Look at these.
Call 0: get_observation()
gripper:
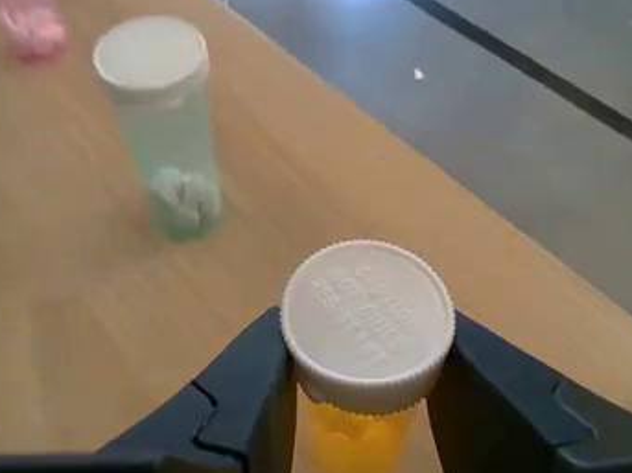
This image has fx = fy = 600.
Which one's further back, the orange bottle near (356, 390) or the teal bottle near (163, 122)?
teal bottle
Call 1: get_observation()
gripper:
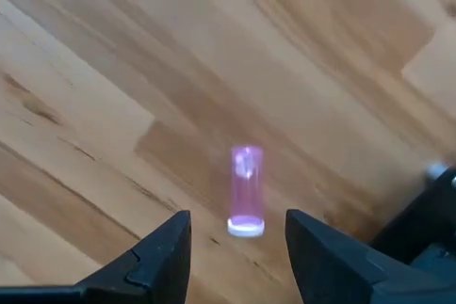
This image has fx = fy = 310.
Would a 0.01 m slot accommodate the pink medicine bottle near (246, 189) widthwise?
No.
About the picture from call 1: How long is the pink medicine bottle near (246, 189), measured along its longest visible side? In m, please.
0.072
